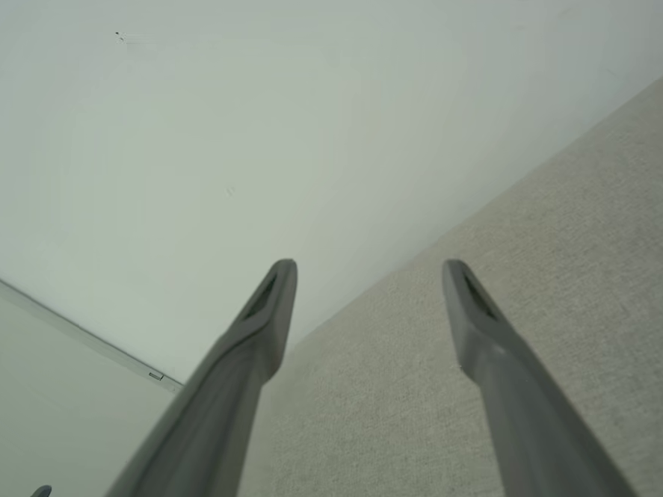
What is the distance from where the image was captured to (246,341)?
0.267ft

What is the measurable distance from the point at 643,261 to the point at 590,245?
0.042m

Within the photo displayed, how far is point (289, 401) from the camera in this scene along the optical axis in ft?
1.529

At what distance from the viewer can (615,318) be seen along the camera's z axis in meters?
0.194

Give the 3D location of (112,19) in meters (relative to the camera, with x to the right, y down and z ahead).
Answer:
(-0.334, -0.351, 0.569)

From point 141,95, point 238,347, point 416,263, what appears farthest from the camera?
point 141,95

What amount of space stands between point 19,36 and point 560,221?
845 mm

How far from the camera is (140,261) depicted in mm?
847

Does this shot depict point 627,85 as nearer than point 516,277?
No

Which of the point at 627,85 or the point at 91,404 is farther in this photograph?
the point at 91,404

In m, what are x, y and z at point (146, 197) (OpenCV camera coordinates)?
(-0.362, -0.100, 0.743)

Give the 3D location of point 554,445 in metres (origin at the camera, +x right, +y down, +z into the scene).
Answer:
(0.035, 0.031, 0.054)

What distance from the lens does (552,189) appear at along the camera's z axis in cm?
32.5

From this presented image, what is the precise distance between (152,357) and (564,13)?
46.53 inches

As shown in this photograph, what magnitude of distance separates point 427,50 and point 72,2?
54.3 cm

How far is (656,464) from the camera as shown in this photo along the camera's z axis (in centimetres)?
14.1

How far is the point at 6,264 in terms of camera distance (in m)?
0.949

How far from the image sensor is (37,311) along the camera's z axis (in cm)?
99.2

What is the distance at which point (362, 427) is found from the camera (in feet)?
1.034

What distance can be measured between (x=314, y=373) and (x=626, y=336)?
354 millimetres

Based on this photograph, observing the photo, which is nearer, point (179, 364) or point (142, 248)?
point (142, 248)

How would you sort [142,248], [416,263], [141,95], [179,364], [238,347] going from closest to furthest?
[238,347], [416,263], [141,95], [142,248], [179,364]

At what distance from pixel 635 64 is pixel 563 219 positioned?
1.146 feet
